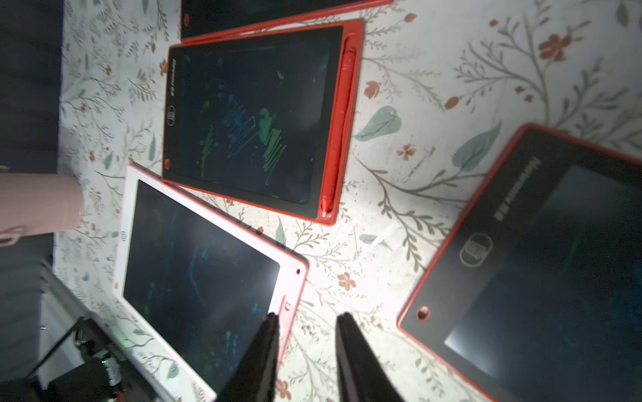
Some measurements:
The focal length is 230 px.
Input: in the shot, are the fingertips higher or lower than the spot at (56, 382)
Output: higher
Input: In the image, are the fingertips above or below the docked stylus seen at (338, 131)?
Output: below
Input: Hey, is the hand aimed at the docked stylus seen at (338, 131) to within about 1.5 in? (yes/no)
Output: no
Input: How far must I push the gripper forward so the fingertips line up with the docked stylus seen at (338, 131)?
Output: 11 cm
